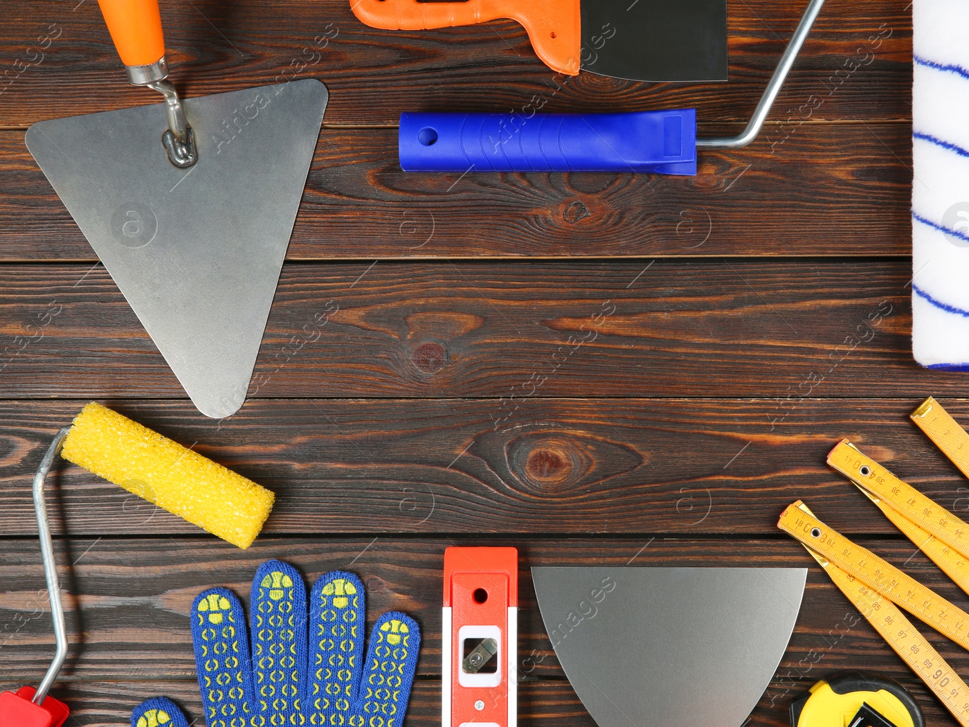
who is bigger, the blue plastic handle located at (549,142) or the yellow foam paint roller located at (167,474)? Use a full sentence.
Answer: In actual size, the bigger of the yellow foam paint roller located at (167,474) and the blue plastic handle located at (549,142) is the blue plastic handle.
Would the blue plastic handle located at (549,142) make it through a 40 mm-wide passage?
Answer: Yep.
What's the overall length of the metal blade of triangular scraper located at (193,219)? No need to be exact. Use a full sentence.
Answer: At full length, the metal blade of triangular scraper located at (193,219) measures close to 163 mm.
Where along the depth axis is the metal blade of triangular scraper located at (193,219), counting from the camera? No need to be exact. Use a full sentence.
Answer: The camera's distance to the metal blade of triangular scraper located at (193,219) comes out to 436 mm.
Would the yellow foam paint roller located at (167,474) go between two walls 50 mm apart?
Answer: Yep.
